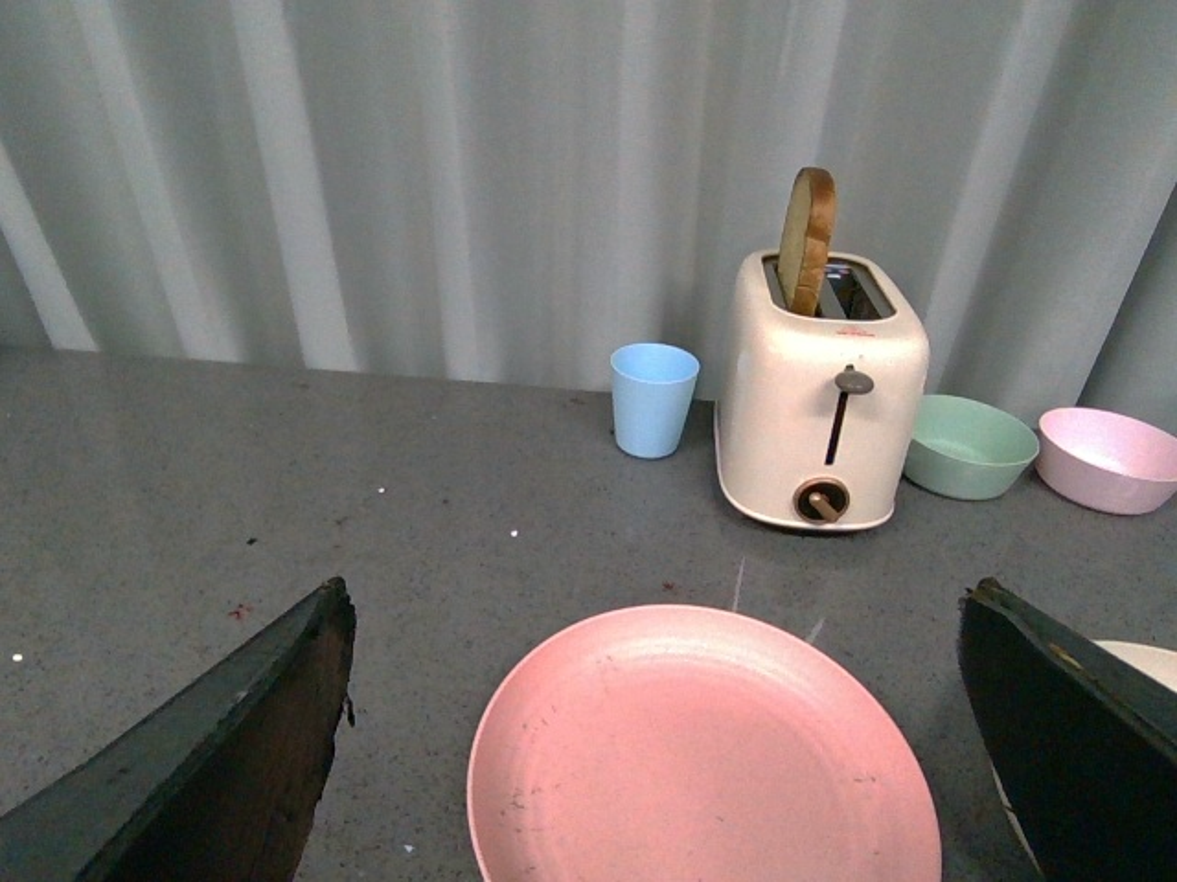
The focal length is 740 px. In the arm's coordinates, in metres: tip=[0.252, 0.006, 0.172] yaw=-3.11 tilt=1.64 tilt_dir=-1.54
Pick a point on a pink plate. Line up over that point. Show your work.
Pink plate: at (707, 754)
Spot straight below the gripper: below the image
Error right in the image: about 0.062 m
Error up in the image: about 0.202 m
Image right, in the arm's axes = (cos(yaw), sin(yaw)) = (cos(-3.11), sin(-3.11)) = (-1.000, -0.032)
Image up, in the arm's axes = (-sin(yaw), cos(yaw)) = (0.032, -1.000)
Move = error right * image right + error up * image up = 0.062 * (-1.000, -0.032) + 0.202 * (0.032, -1.000) = (-0.056, -0.204) m
Goal = tip + move = (0.252, 0.006) + (-0.056, -0.204) = (0.196, -0.198) m
Length of the move = sqrt((-0.056)^2 + (-0.204)^2) = 0.212 m
Lined up before the move (within 0.02 m)? 0.212 >= 0.02, so no
